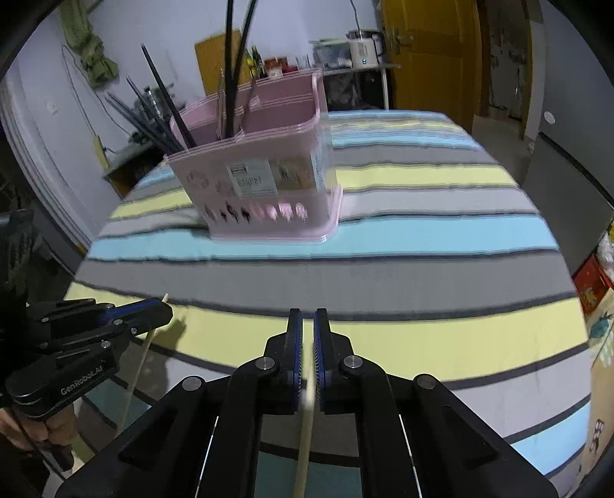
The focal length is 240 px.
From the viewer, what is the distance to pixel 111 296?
0.237 m

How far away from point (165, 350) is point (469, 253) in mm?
285

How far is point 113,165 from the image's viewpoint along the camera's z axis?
97.7 cm

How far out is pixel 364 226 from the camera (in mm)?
218

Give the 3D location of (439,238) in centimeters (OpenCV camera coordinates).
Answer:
(12.1, -1.7, 18.7)

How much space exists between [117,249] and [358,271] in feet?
1.225

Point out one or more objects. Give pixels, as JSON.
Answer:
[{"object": "yellow door", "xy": [426, 53]}]

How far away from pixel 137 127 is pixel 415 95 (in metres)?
1.655

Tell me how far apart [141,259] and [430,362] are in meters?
0.341

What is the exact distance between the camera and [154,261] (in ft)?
0.837

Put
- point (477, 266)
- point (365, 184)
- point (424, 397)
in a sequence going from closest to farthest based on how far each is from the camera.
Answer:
point (424, 397)
point (477, 266)
point (365, 184)

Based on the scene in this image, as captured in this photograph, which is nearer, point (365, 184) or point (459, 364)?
point (459, 364)

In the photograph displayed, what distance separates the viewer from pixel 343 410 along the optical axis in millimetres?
66

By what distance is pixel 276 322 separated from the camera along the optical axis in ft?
0.583

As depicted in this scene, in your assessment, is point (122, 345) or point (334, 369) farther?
point (122, 345)

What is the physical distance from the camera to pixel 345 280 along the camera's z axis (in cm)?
18.7

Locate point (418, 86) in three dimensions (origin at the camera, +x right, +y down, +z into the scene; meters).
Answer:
(0.752, -1.131, 1.125)

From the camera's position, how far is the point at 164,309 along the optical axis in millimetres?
156
